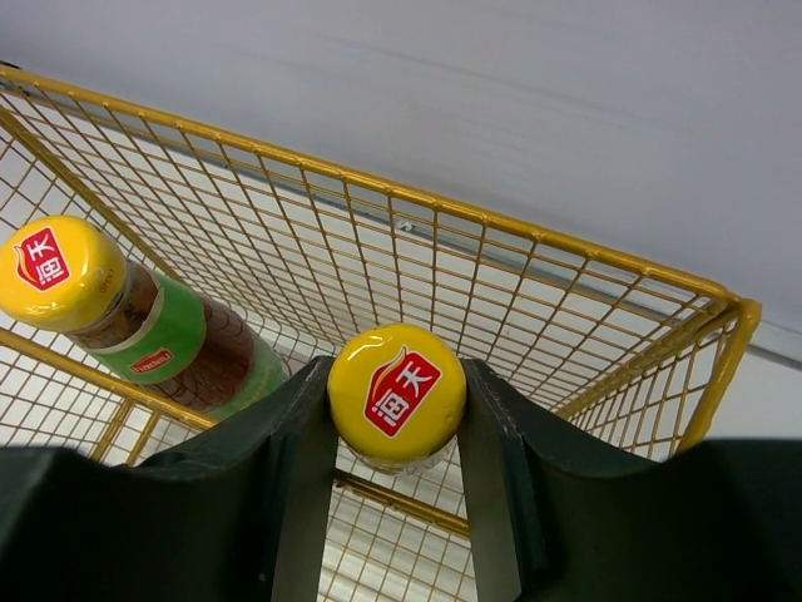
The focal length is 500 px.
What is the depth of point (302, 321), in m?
0.367
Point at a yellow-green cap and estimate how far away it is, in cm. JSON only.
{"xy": [63, 270], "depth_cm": 13.4}
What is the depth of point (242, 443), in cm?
8.2
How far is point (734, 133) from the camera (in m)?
0.244
